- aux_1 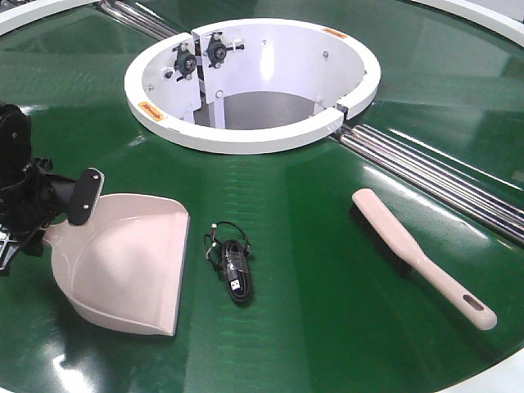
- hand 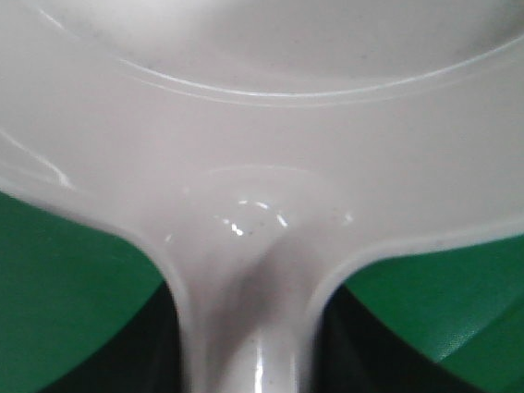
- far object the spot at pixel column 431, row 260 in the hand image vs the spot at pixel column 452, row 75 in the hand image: The spot at pixel column 431, row 260 in the hand image
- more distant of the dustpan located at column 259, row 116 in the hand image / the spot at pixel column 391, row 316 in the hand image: The spot at pixel column 391, row 316 in the hand image
